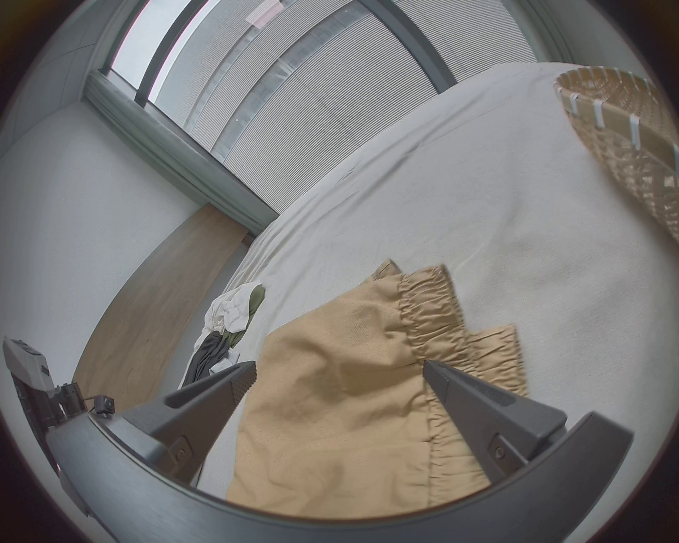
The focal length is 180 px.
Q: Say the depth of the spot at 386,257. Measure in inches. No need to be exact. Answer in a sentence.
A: Along the camera's viewing axis, the spot at 386,257 is 8 in out.
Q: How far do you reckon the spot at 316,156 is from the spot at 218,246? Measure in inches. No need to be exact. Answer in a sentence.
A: The vector from the spot at 316,156 to the spot at 218,246 has a length of 34 in.
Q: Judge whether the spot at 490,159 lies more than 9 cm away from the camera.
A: yes
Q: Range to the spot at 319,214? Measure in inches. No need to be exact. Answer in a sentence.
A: Looking through the camera, the spot at 319,214 is about 19 in away.
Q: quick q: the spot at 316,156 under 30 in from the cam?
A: no
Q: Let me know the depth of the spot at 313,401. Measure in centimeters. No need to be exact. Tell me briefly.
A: The depth of the spot at 313,401 is 12 cm.
